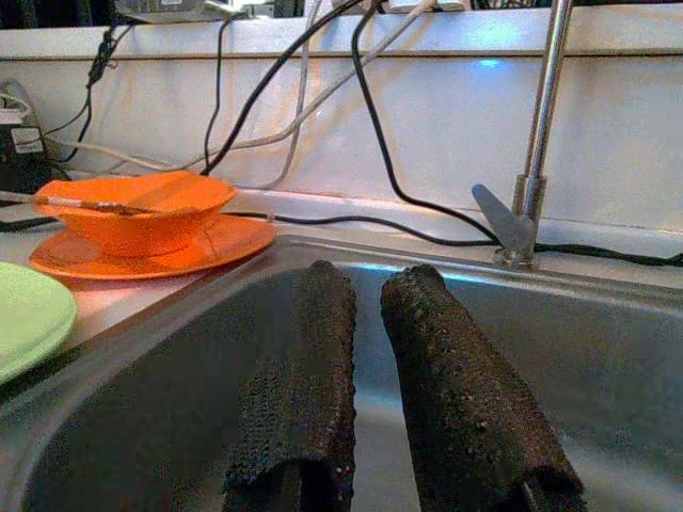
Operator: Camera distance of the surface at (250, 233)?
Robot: around 0.472 m
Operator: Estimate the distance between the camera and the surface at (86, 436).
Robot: around 0.233 m
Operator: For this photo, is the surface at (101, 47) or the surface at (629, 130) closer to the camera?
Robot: the surface at (629, 130)
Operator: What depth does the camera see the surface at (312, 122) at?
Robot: around 0.517 m
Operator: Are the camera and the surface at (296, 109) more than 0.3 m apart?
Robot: yes
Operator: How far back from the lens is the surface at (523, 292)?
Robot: around 0.392 m
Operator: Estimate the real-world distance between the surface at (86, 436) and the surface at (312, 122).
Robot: around 0.397 m
